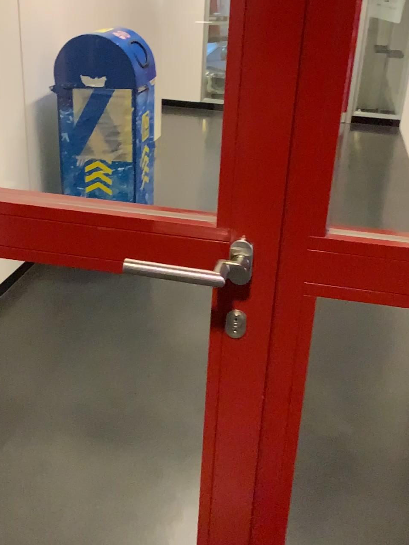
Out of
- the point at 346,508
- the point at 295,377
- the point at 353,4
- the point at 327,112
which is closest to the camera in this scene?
the point at 353,4

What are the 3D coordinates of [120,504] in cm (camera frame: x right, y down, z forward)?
(-24, 66, 195)

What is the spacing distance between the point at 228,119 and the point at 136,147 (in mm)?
2316

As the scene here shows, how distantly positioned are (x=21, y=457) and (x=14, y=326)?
801mm

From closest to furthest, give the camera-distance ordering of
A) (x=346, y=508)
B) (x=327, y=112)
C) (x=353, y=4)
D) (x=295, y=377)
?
1. (x=353, y=4)
2. (x=327, y=112)
3. (x=295, y=377)
4. (x=346, y=508)

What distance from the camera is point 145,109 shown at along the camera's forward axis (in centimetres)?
309

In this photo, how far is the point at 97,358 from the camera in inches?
104

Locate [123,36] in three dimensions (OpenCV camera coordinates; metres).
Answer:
(-0.38, -1.09, 3.14)

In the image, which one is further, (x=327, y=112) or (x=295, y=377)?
(x=295, y=377)

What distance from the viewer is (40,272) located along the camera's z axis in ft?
10.8

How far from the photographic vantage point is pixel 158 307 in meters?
3.05

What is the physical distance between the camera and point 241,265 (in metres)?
0.95

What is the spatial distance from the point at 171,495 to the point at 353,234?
1297 mm

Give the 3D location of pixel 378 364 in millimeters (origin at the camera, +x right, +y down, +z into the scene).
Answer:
(689, 365, 2676)

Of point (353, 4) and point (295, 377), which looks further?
point (295, 377)

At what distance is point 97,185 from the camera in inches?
126

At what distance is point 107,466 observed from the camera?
209 cm

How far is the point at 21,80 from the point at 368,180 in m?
1.67

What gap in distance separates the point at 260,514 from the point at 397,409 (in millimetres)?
1412

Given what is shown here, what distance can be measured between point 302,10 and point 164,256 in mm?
377

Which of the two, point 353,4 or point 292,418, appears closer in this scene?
point 353,4

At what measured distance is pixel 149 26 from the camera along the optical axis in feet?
15.9

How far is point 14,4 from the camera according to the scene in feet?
9.22
